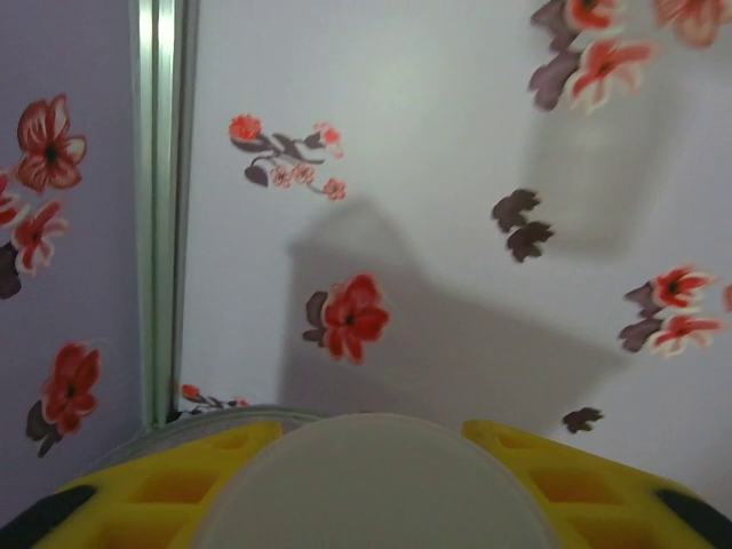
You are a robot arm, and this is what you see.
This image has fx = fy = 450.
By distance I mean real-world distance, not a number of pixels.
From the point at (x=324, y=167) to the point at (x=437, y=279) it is 15 cm.
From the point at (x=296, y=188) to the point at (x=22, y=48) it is 21 cm.
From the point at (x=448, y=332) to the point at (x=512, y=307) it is 7 cm.
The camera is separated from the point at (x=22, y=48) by 26 cm.
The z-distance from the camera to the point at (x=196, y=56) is 37 cm.
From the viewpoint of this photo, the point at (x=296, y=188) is 41 cm away.
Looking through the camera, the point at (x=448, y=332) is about 45 cm away.
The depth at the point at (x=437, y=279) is 43 cm.
